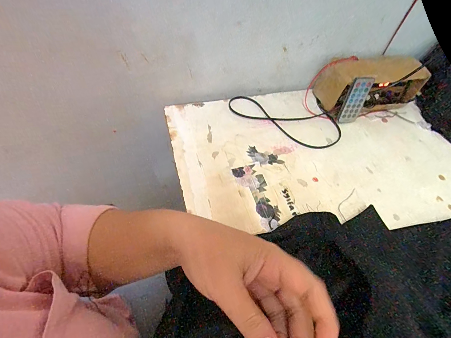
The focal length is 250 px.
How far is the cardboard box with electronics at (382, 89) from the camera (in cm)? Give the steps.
Endpoints: (312, 92), (430, 76)
True span ≈ 23.3 cm
Span in the image = sqrt((430 - 312)^2 + (92 - 76)^2) = 119 px
Depth = focal length * true span / span in the image = 250 * 23.3 / 119 = 48.9 cm
